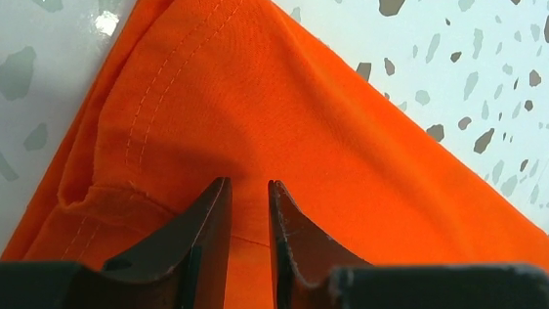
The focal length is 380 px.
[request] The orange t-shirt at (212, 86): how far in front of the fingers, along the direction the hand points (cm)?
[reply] 2.5
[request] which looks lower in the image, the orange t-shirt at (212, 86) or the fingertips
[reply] the fingertips
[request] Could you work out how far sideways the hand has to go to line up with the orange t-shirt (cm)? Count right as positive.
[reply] -1.3
